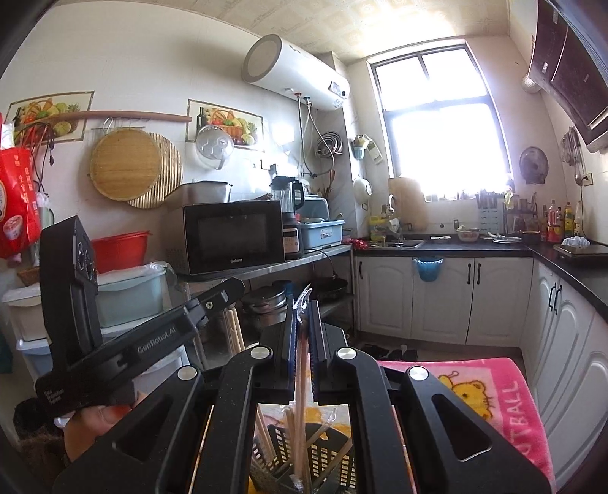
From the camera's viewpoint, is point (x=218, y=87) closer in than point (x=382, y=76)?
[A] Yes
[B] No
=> A
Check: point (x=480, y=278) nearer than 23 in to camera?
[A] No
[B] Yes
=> A
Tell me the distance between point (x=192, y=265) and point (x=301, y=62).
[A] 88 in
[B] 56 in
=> B
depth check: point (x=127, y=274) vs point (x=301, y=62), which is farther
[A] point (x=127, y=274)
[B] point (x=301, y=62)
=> B
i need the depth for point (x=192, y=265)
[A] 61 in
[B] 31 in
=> B
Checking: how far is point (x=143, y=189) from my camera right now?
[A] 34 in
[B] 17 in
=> A
